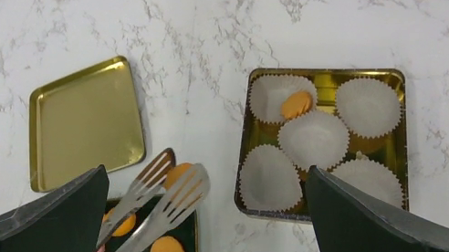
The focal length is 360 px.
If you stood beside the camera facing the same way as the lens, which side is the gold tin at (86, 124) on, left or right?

Left

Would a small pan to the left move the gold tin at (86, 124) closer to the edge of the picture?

No

